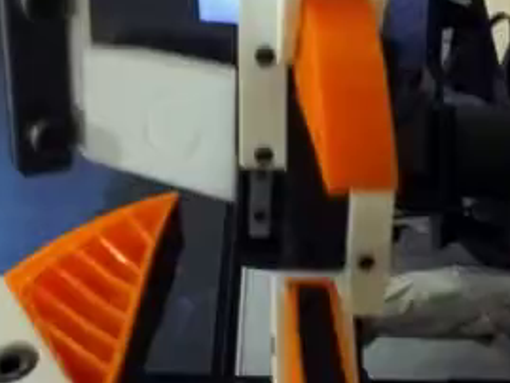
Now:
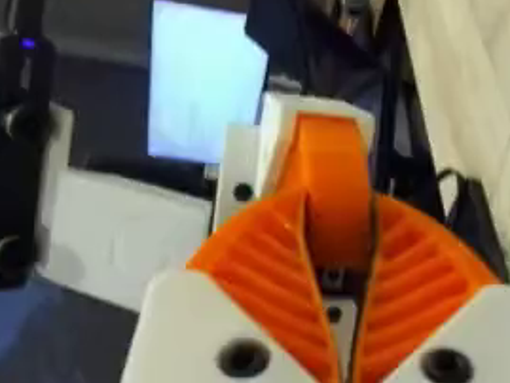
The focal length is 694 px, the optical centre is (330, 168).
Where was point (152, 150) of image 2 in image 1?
[204, 15]
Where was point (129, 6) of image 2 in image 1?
out of view
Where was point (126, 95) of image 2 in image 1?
out of view
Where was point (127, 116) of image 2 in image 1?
out of view
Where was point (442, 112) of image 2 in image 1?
out of view
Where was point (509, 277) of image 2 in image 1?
out of view
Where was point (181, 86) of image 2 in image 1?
out of view
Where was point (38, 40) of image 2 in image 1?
out of view
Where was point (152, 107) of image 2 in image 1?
out of view
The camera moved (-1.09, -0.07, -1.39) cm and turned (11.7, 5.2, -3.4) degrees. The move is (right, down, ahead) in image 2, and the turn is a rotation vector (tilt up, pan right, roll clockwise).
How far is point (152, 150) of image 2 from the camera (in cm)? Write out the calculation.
Match in image 1: (204, 15)
Lens distortion: small
Corrected for the turn = (204, 15) rotated by (-11.7, -5.2, 3.4) degrees = (147, 149)
Shift in x = 147 − 152 = -5 px, too small to triangulate
Depth ≈ 200.1 cm
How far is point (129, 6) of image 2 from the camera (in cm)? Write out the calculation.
Match in image 1: out of view, so can't triangulate
Depth ≈ 278.5 cm
